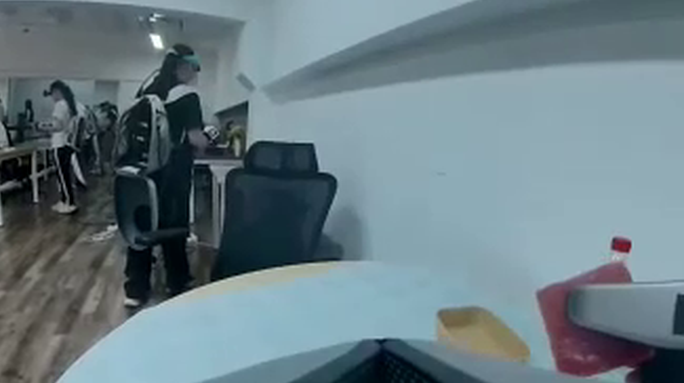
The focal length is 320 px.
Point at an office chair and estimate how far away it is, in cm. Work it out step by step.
Location: (272, 209)
Edges: (224, 224), (323, 230)
Size in pixels = sqrt((323 - 224)^2 + (230 - 224)^2) = 99 px
Actual size ≈ 45.9 cm
Depth = focal length * actual size / size in pixels = 320 * 45.9 / 99 = 148.4 cm
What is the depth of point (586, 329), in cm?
15.5
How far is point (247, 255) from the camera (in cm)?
136.0
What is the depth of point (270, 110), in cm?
295.6
